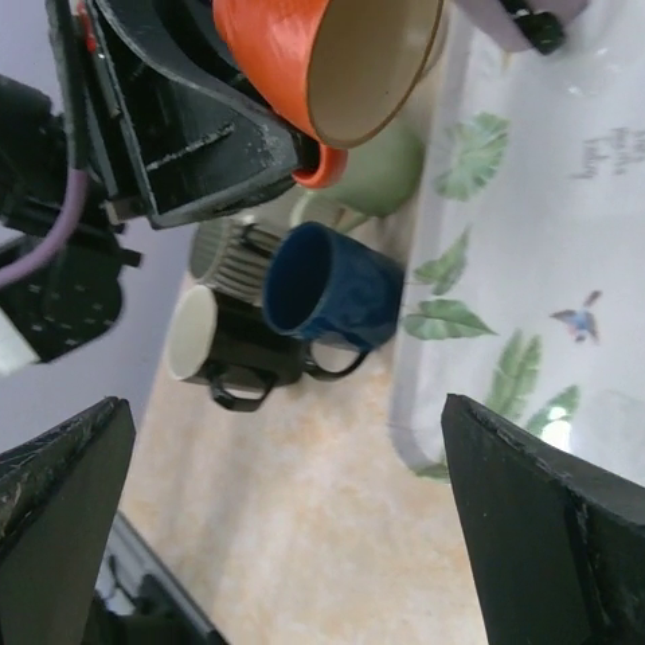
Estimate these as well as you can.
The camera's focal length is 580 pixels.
Operator: Measured from the orange mug at pixel 332,54, is the navy mug at pixel 336,282 up or down in the camera frame?
Options: up | down
Robot: down
Operator: Considering only width, is the navy mug at pixel 336,282 narrow enough to pass between fingers opened to 6 centimetres?
Options: No | Yes
Robot: No
Operator: To get to the navy mug at pixel 336,282, which way along the depth axis does the orange mug at pixel 332,54 move, closer to the camera or farther from it?
Options: farther | closer
Robot: farther
